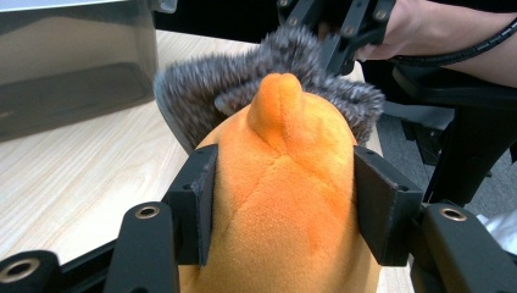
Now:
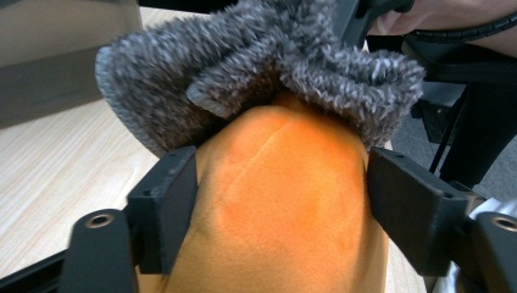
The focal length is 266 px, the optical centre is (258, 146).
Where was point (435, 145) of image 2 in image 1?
[429, 167]
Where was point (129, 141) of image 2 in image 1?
[141, 151]
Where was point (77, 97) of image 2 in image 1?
[93, 109]
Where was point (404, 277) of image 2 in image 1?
[395, 281]
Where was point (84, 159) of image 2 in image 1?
[98, 167]
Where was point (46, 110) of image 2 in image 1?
[64, 121]
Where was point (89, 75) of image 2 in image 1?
[106, 89]
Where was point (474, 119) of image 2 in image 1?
[462, 140]
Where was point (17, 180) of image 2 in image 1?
[36, 184]
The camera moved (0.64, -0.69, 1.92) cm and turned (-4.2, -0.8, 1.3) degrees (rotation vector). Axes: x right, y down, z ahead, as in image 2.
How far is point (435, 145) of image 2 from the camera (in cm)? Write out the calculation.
Same point in image 1: (429, 167)
Lens distortion: small
Corrected for the turn = (429, 167) rotated by (4.2, 0.8, -1.3) degrees = (434, 144)
Shift in x = 434 − 435 = -1 px, too small to triangulate
Depth ≈ 115.4 cm
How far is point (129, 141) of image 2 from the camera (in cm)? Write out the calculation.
Same point in image 1: (141, 151)
Lens distortion: small
Corrected for the turn = (141, 151) rotated by (4.2, 0.8, -1.3) degrees = (145, 134)
Shift in x = 145 − 129 = 16 px
Pixels from centre = 145 − 258 = -113 px
Depth = (focal length × move right − pixels from centre × move ahead) / shift = (266 × 0.64 − (-113) × 1.92) / 16 = (170.24 − (-216.96)) / 16 = 387.2 / 16 = 24.2 cm
